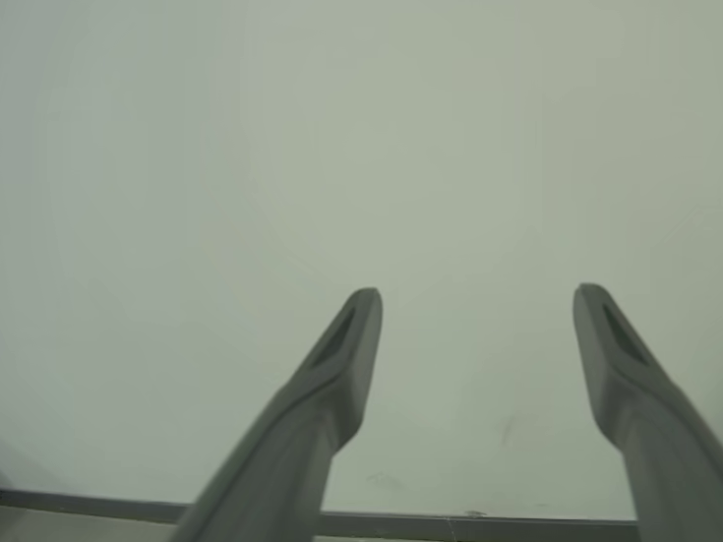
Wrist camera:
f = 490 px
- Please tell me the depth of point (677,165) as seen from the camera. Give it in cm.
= 30.5
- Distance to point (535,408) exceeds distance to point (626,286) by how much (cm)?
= 9.2
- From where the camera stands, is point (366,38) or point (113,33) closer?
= point (366,38)
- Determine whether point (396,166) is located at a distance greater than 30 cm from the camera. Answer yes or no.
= yes
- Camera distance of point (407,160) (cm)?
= 38.5
